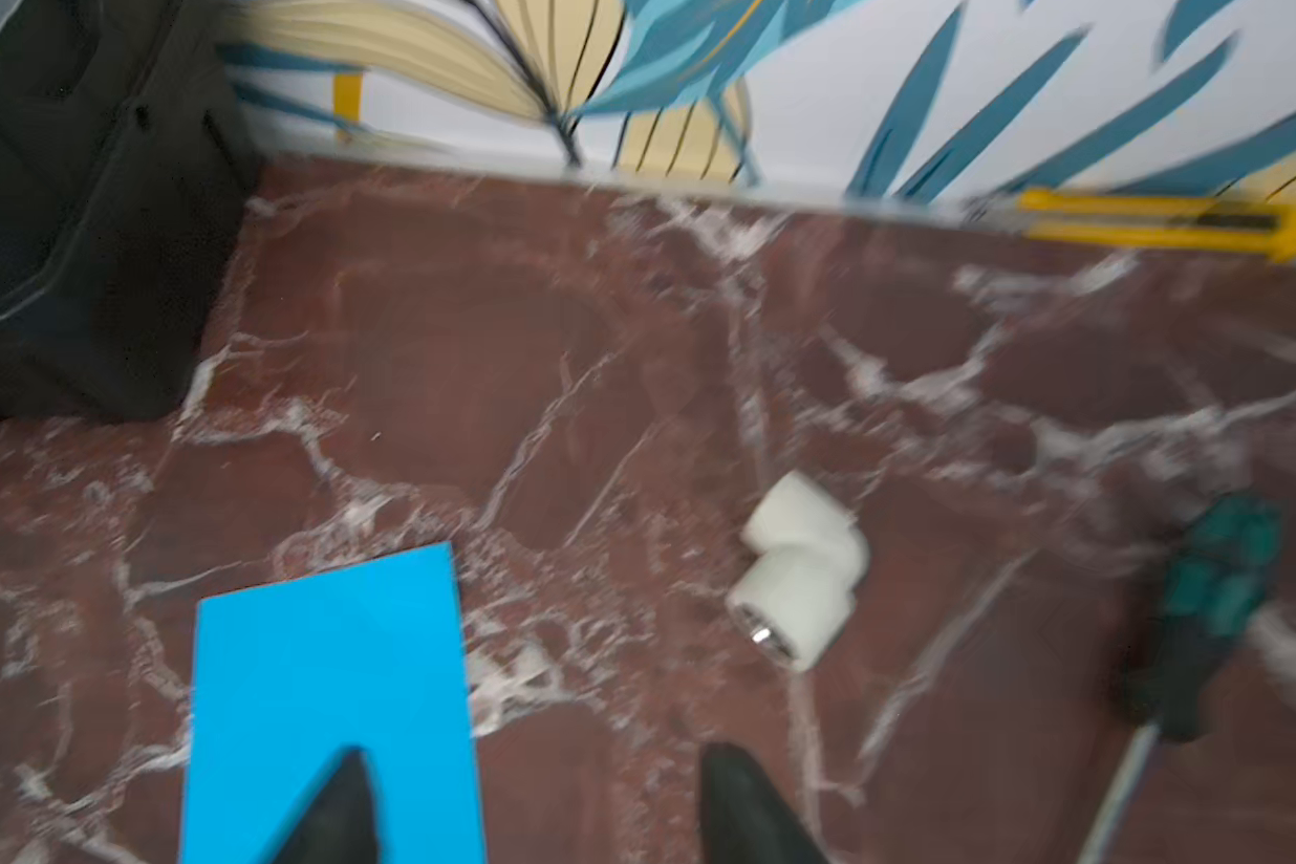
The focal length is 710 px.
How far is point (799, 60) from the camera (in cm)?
36.9
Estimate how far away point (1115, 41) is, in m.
0.326
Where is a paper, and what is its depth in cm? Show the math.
Pixel: (325, 657)
Edges: (191, 751), (469, 723)
Apparent size = √((469 − 191)² + (751 − 723)²) = 279 px
Physical size ≈ 11.9 cm
Depth = focal length × physical size / apparent size = 710 × 11.9 / 279 = 30.3 cm
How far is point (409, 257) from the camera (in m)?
0.411
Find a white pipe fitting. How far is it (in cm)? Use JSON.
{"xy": [794, 596], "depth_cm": 27.0}
